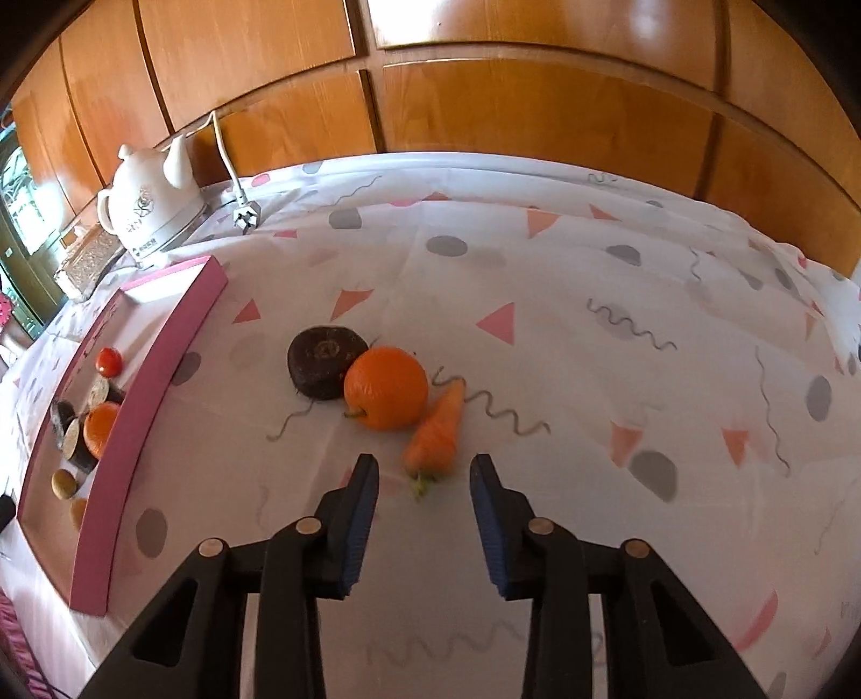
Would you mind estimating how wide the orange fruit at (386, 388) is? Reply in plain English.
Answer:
Something like 3.7 centimetres.
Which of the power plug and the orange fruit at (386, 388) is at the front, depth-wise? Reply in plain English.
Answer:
That would be the orange fruit.
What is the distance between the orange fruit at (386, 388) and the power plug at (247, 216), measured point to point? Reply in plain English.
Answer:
They're about 31.0 centimetres apart.
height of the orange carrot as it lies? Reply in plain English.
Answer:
I'd say 1.7 centimetres.
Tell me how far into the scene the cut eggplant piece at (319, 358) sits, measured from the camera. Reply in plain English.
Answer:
It's 16.2 centimetres away.
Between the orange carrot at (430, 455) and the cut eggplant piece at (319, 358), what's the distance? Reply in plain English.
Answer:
Best guess: 7.5 centimetres.
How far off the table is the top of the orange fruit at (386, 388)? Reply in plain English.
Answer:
Its top is 3.0 centimetres up.
